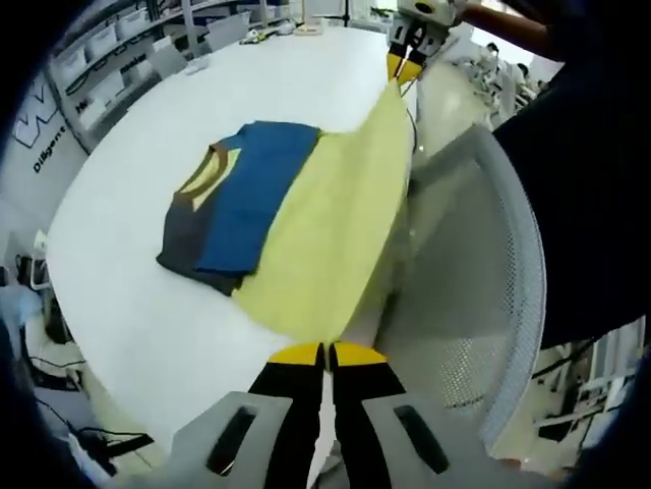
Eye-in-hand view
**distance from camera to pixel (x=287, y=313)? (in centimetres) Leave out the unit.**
25.3

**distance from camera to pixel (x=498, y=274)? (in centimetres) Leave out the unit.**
16.6

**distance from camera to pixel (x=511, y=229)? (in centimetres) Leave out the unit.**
17.1

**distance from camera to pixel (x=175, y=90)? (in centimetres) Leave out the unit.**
54.3

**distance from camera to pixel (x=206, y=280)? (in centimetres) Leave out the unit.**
25.6

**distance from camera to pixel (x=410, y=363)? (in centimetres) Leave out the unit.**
20.1

